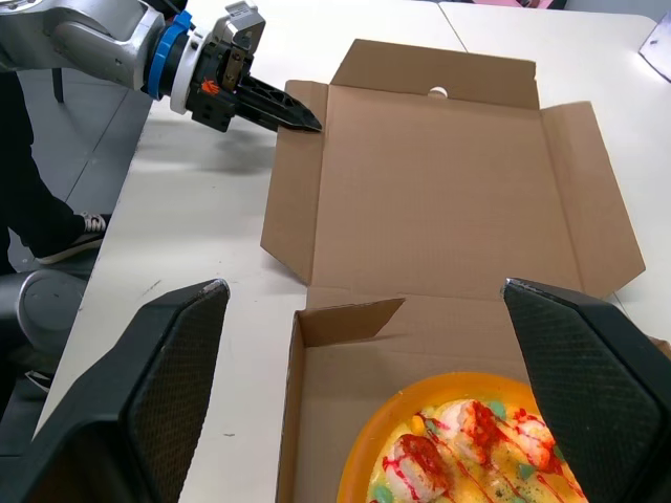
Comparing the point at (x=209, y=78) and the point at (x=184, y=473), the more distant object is the point at (x=209, y=78).
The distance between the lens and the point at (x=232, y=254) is 31cm.
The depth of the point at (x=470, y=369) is 27cm.
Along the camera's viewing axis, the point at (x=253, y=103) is 32cm out.
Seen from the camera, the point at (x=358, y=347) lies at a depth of 27cm.
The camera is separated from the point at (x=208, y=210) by 33cm.
